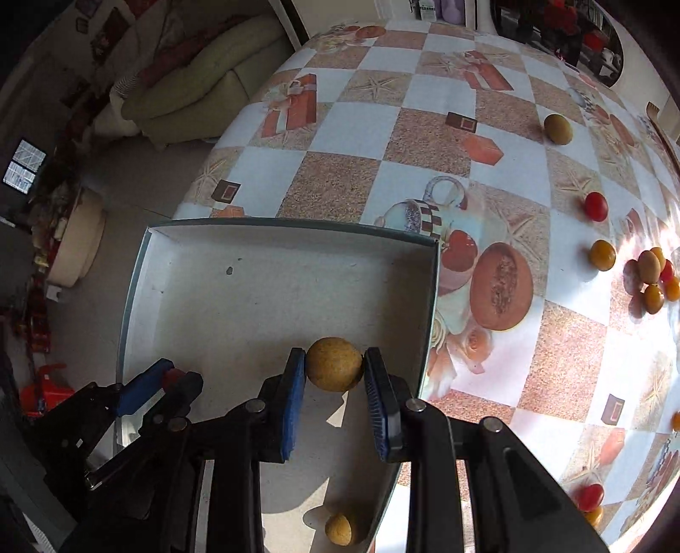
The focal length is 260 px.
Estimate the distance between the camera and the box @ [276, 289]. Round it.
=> ~16 centimeters.
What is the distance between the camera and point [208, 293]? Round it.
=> ~18 centimeters.
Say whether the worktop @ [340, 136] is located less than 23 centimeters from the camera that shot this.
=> Yes.
